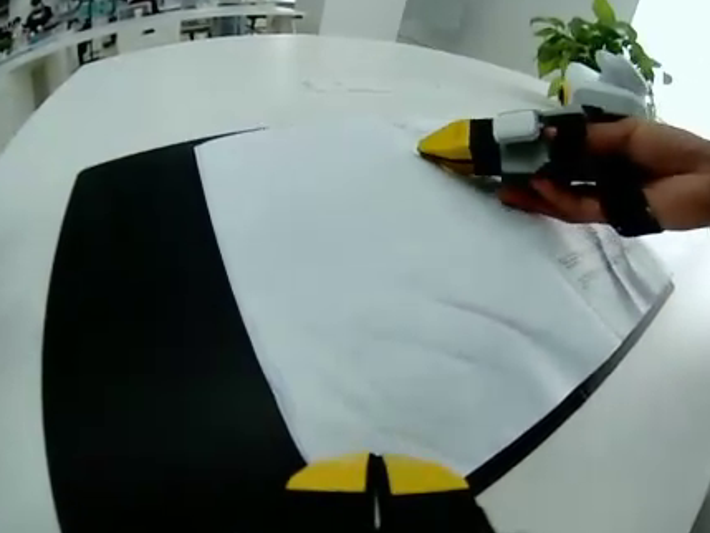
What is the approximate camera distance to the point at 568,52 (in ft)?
2.028

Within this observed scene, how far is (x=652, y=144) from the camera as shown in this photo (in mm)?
149

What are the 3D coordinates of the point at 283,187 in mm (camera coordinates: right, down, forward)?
(-49, -54, 232)

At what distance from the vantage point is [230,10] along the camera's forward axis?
1.800 metres

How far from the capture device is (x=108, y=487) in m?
0.088

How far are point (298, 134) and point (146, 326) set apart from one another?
21.6 cm

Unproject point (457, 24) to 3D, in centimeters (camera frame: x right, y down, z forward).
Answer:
(87.8, -221.9, 249.8)

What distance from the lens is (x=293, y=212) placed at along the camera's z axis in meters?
0.213

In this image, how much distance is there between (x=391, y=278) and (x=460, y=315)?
1.61 inches

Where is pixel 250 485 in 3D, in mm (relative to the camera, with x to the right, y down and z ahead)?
(-39, 77, 103)

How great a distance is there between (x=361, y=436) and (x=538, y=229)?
8.05 inches

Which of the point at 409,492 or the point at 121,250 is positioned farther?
the point at 121,250

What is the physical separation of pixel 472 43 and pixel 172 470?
331.5 centimetres

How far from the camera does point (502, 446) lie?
124 millimetres

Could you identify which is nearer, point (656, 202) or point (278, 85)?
point (656, 202)

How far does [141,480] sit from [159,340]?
0.211 feet

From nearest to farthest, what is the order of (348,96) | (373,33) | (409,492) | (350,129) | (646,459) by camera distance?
(409,492), (646,459), (350,129), (348,96), (373,33)

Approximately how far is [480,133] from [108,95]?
0.515 meters

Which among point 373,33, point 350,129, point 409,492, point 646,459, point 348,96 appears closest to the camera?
point 409,492

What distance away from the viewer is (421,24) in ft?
9.205

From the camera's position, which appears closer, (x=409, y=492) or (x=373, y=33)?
(x=409, y=492)

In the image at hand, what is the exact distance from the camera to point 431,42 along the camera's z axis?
111.16 inches

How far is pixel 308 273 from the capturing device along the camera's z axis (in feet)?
0.584
